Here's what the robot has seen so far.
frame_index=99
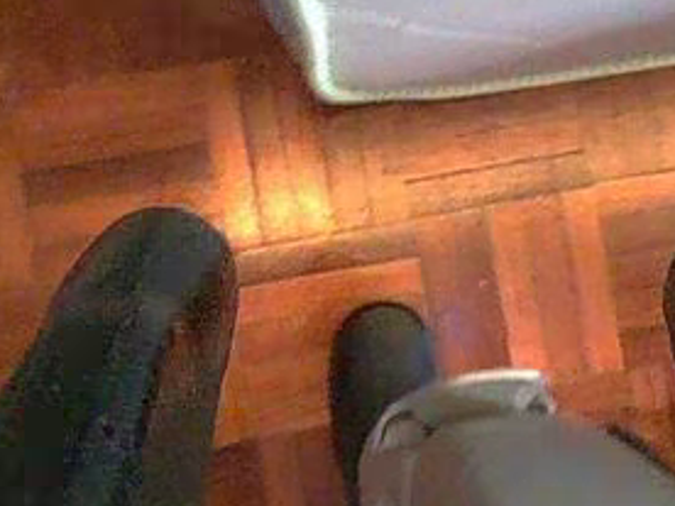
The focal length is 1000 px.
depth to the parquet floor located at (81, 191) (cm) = 64.0
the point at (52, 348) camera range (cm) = 7.4
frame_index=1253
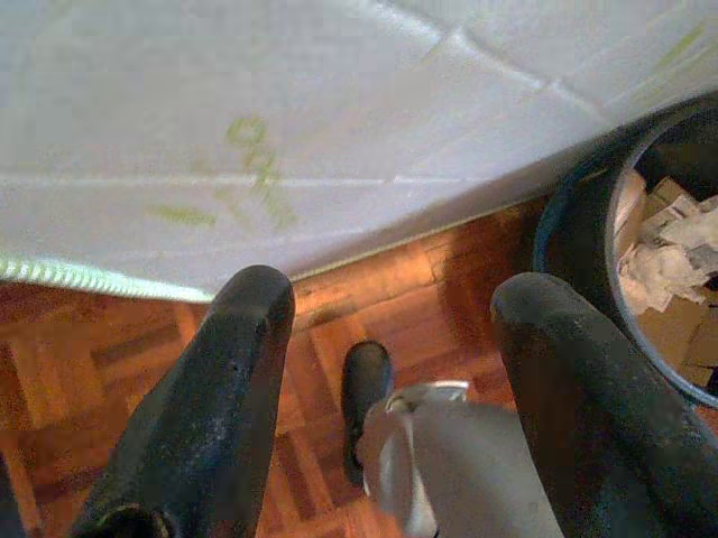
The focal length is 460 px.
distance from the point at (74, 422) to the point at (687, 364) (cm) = 77.0
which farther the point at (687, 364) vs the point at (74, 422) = point at (74, 422)
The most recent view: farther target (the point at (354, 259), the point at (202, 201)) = point at (354, 259)
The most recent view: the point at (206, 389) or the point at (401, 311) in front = point at (206, 389)
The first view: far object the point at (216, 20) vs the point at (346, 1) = point at (216, 20)
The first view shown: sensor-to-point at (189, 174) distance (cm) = 63.9
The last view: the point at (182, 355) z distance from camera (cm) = 6.8
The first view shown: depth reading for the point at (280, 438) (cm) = 64.1
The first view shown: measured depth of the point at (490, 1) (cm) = 37.7
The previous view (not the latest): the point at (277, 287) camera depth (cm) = 64.1
